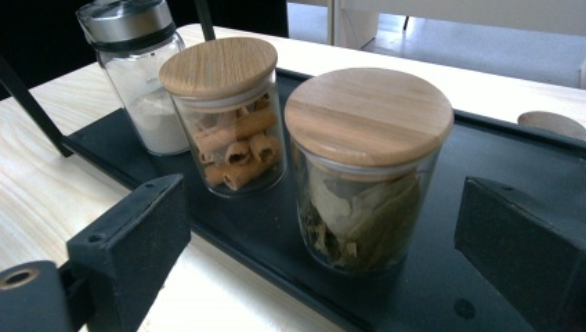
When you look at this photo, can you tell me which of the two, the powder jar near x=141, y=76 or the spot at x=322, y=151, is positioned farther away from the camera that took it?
The powder jar near x=141, y=76 is further.
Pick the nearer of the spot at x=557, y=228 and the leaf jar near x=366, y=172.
Should be the spot at x=557, y=228.
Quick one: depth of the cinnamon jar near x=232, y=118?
About 161 mm from the camera.
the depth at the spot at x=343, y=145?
104 mm from the camera.
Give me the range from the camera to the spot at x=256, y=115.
About 166 mm from the camera.
